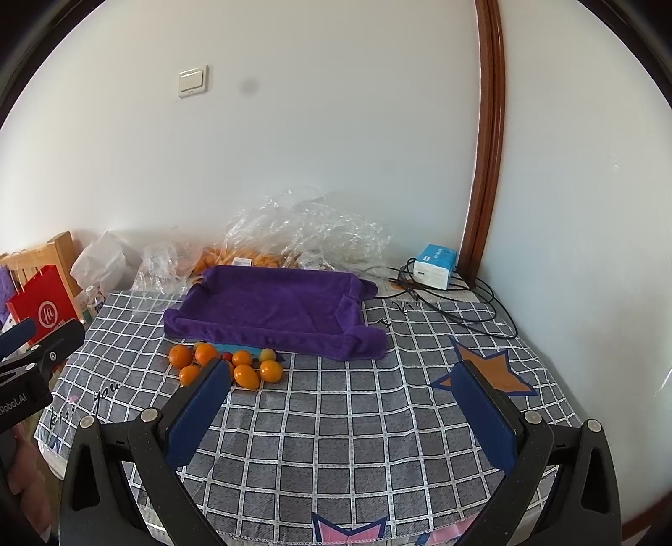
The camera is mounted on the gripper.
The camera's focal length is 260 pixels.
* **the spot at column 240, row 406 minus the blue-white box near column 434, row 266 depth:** -0.271 m
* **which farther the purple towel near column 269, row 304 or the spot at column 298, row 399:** the purple towel near column 269, row 304
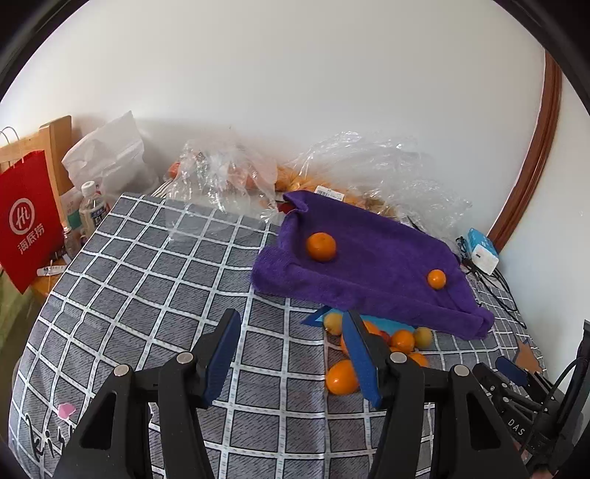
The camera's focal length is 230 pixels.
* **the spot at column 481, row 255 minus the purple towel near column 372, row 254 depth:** 0.092 m
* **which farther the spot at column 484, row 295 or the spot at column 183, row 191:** the spot at column 484, row 295
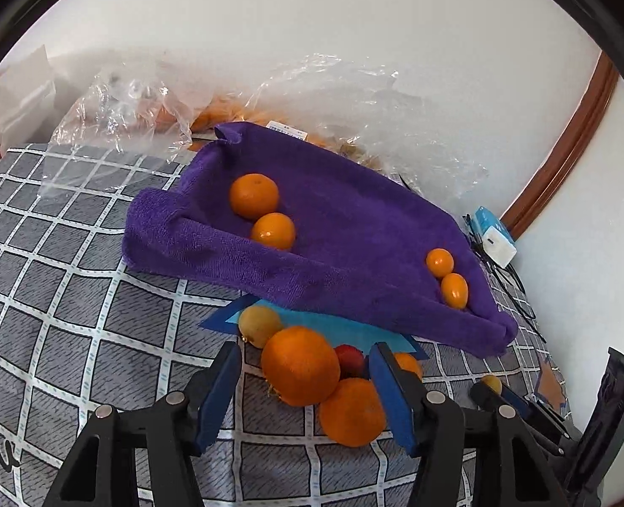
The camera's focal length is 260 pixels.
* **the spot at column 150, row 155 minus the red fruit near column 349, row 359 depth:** 0.065 m
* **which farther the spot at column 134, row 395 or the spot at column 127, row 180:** the spot at column 127, row 180
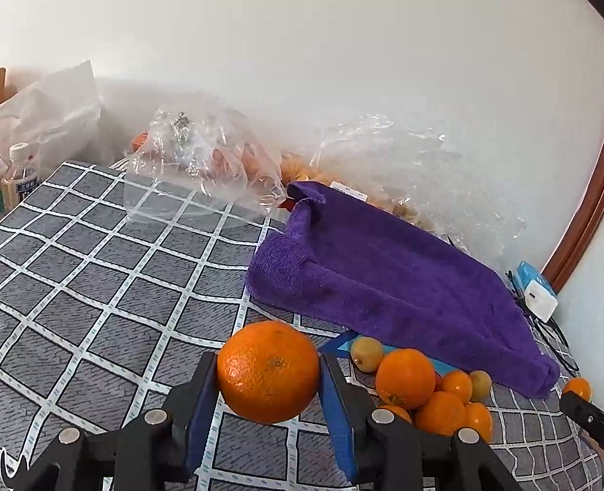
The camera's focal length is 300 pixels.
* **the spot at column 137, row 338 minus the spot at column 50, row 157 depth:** -0.171 m
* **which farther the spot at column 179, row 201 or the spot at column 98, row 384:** the spot at column 179, row 201
